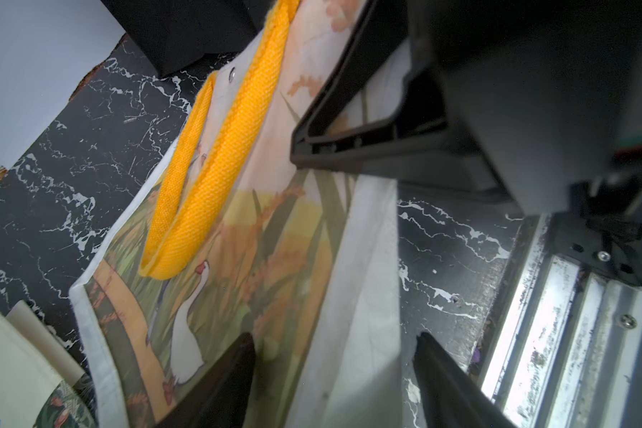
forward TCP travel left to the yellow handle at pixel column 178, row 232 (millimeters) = 56
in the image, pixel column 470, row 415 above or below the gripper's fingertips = below
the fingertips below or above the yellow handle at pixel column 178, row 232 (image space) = below
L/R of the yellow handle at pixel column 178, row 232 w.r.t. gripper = left
